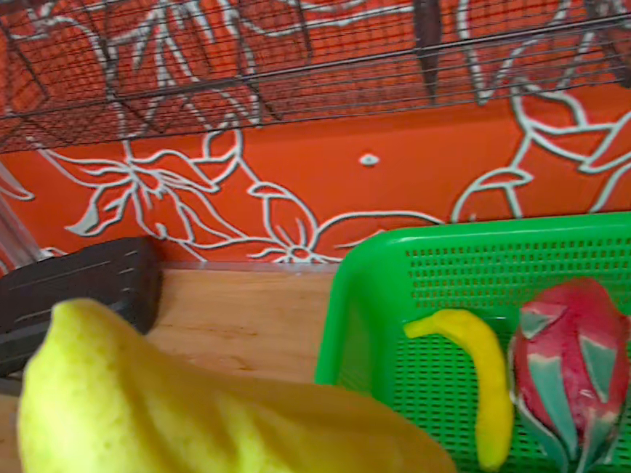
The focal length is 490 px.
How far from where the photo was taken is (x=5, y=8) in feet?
1.672

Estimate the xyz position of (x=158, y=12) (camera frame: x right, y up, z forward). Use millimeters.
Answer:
(-162, 214, 489)

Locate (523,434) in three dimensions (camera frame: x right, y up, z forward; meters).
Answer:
(0.179, -0.159, 0.436)

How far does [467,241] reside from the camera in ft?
1.593

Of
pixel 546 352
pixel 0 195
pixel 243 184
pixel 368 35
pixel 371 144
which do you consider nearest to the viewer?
pixel 546 352

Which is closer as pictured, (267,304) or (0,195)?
(267,304)

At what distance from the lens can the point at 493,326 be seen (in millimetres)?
511

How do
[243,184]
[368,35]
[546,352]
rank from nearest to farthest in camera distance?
[546,352]
[368,35]
[243,184]

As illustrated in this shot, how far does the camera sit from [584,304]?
0.405 m

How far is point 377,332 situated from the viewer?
0.516 meters

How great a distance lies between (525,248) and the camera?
0.476 meters

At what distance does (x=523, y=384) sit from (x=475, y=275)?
0.405 ft

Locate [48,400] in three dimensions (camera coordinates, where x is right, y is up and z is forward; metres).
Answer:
(-0.038, -0.022, 0.067)

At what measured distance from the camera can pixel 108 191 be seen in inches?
27.23

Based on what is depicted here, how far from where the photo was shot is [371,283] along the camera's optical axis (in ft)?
1.654

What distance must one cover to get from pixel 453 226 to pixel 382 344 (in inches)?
5.31

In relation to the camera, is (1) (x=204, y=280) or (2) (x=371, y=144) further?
(1) (x=204, y=280)

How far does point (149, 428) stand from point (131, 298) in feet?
1.882

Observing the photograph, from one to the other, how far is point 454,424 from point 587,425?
0.383 ft

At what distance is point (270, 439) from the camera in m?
0.072

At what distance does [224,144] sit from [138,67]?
0.410 ft

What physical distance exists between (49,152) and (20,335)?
242 mm

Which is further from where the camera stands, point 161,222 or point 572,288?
point 161,222
